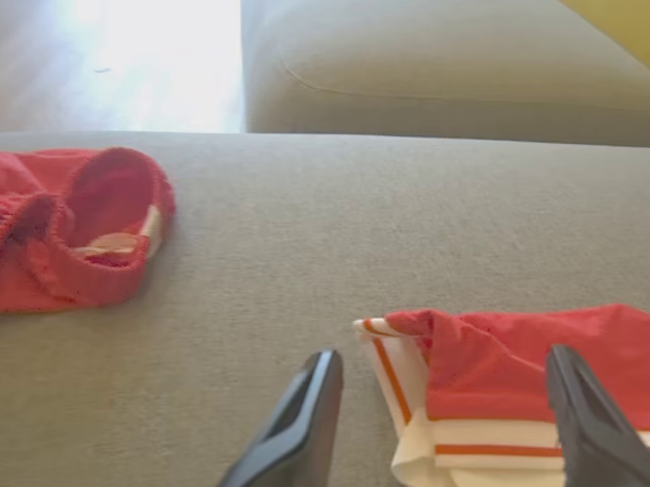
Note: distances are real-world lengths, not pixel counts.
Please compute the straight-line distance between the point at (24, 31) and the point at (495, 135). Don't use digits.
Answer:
One hundred thirty-seven centimetres
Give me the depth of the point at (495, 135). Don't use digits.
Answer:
Sixty-one centimetres
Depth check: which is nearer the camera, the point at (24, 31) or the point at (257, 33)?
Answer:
The point at (257, 33)
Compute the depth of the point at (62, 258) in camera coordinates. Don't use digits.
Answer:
Twenty-five centimetres
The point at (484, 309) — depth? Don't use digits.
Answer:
Twenty-six centimetres
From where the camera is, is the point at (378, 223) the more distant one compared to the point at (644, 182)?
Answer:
No
